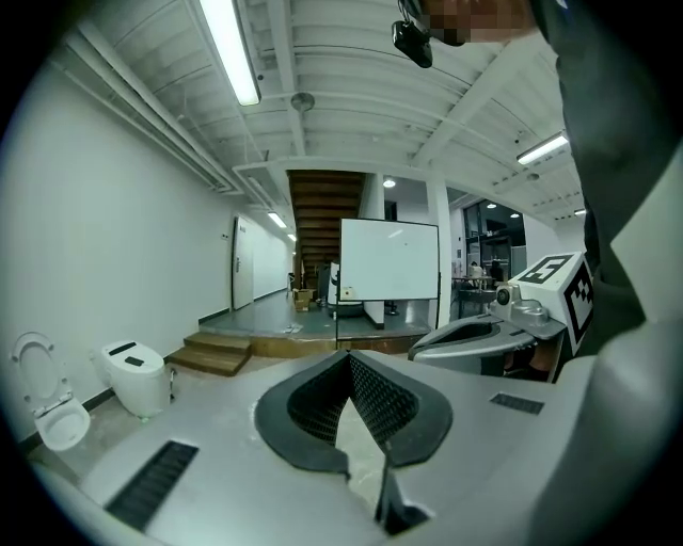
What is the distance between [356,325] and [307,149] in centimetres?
261.9

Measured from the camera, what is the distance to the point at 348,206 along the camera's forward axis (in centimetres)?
288.1

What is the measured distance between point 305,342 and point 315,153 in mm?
2509

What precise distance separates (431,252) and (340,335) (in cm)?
152.4

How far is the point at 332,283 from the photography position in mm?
2846

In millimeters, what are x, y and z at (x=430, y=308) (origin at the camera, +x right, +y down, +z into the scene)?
(1246, 545, 2161)

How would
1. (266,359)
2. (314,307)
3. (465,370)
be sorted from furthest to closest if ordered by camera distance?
(314,307) > (266,359) > (465,370)

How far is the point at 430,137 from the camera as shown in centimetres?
146.0

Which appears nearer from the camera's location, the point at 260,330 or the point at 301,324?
the point at 260,330

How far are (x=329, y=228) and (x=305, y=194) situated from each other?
0.879 m

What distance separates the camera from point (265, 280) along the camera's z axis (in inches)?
183.32

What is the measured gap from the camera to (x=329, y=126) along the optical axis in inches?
57.95

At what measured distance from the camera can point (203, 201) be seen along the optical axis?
73.88 inches

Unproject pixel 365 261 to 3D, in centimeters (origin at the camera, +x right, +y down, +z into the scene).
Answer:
(21.2, -10.3, 167.6)

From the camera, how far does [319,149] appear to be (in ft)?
6.120

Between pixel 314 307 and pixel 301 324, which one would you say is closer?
pixel 301 324

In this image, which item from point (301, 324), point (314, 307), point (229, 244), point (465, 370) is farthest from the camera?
point (314, 307)

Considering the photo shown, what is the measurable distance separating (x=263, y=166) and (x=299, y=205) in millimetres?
985

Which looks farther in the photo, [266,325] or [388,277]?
[266,325]

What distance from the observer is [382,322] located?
2229 millimetres

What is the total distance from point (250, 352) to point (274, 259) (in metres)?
3.772

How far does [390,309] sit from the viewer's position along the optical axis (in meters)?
3.169

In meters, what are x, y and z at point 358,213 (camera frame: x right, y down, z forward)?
(0.252, -1.151, 3.079)
